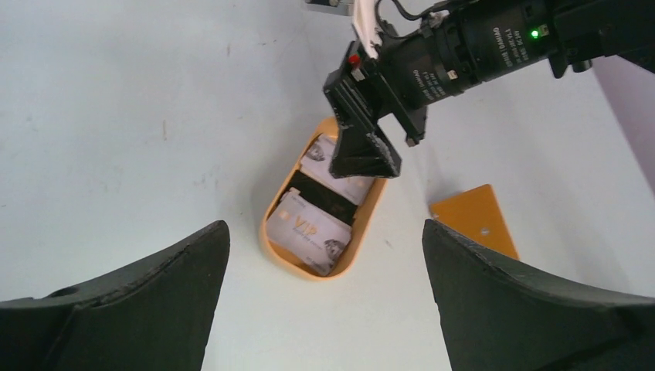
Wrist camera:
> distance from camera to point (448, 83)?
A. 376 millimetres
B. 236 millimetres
B
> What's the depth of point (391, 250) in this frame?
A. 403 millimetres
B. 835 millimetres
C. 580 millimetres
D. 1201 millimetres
A
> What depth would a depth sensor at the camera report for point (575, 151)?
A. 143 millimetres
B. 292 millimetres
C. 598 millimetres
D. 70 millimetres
C
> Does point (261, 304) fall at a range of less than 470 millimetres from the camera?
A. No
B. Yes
B
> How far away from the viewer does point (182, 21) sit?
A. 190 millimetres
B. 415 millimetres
B
